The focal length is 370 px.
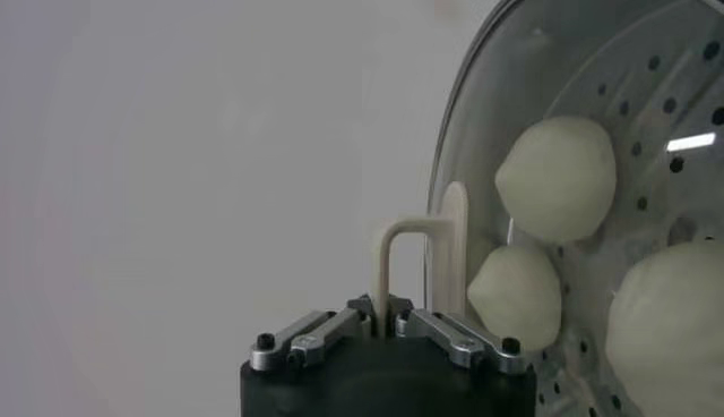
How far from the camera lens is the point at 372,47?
49.7 cm

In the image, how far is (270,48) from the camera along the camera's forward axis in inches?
18.87

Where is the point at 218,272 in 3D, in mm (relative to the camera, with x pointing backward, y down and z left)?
(-468, 79, 183)

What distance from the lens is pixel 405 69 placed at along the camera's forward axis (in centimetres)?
50.2

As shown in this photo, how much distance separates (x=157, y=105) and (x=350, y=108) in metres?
0.240

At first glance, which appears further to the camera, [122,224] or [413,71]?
[413,71]

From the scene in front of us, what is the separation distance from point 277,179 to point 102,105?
229 mm

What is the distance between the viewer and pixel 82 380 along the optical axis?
44.5 cm

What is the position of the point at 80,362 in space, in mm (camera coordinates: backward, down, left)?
(-445, 183, 342)

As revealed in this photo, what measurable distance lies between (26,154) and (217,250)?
0.248m

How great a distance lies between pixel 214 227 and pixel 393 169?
242 mm

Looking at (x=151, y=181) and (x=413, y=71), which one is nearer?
(x=151, y=181)

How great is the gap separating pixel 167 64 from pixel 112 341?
348mm

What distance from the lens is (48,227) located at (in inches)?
17.34

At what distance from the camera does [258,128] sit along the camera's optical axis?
476 millimetres

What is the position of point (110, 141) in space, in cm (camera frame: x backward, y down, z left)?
(-45.1, -8.4, 31.1)

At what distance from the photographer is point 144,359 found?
455 millimetres

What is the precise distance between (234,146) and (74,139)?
7.42 inches

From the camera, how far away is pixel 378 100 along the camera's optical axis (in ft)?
1.631

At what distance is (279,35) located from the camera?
0.481m
